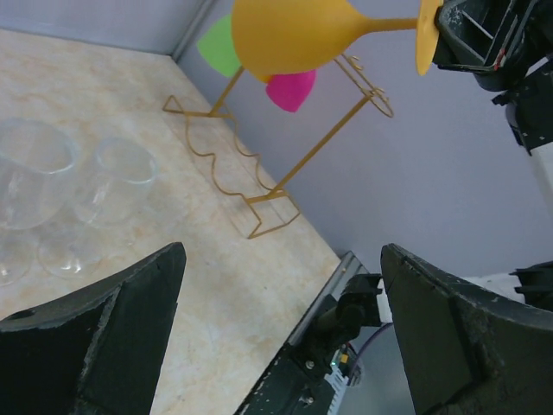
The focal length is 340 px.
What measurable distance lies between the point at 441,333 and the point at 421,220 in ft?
2.491

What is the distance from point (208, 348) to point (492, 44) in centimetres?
47.3

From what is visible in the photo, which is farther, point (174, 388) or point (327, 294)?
point (327, 294)

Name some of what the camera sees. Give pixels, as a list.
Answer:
- pink glass (291, 90)
- green glass (218, 47)

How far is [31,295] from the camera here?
35.8 centimetres

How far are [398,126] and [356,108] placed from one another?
0.769ft

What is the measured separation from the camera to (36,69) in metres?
0.557

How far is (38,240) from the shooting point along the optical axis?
0.396 metres

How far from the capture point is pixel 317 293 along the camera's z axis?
696mm

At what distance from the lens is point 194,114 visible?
79.0 cm

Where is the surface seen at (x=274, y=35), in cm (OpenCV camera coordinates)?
(-0.6, -14.9, 28.9)

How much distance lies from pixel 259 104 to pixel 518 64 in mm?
630

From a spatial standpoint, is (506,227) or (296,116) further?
(296,116)

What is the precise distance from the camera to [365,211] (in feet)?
2.777

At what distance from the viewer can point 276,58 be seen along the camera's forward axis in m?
0.305

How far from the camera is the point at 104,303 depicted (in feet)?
0.277

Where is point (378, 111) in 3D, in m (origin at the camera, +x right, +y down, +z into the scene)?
(0.225, -0.220, 0.772)

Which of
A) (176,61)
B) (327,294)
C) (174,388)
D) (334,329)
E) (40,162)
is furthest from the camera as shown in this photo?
(176,61)
